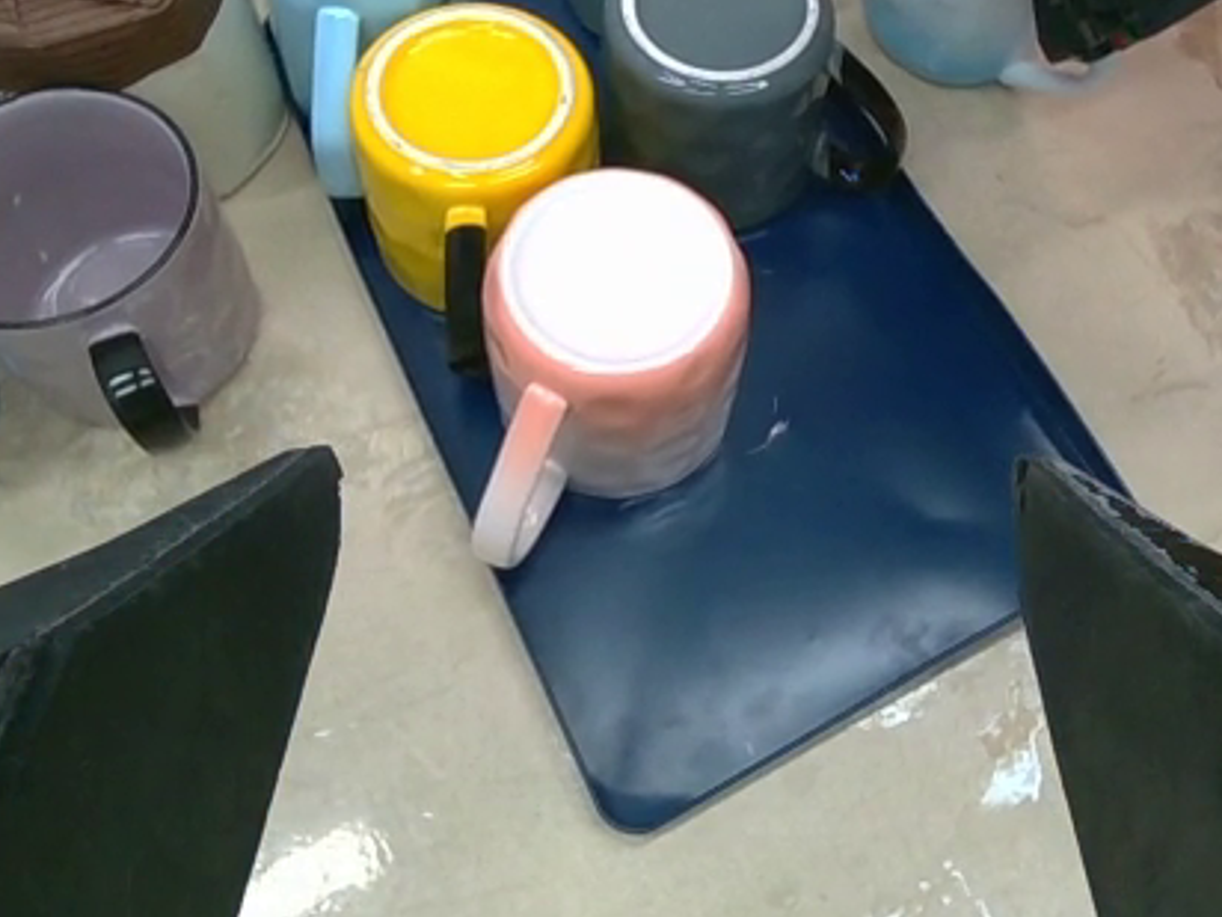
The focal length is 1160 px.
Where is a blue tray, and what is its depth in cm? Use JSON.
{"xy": [713, 621], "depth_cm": 39.4}
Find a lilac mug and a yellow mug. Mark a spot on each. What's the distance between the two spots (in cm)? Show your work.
Lilac mug: pixel (60, 235), depth ≈ 40.5 cm
Yellow mug: pixel (470, 102), depth ≈ 38.6 cm
Offset across the image ≈ 15.6 cm
Depth offset = 40.5 − 38.6 = 1.9 cm
Total distance = √(offset across the image² + depth offset²) = √(15.6² + 1.9²) = 15.7 cm
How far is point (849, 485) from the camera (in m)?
0.421
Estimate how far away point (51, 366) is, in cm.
35.2
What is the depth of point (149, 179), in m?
0.397
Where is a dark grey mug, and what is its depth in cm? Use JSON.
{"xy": [734, 81], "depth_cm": 39.6}
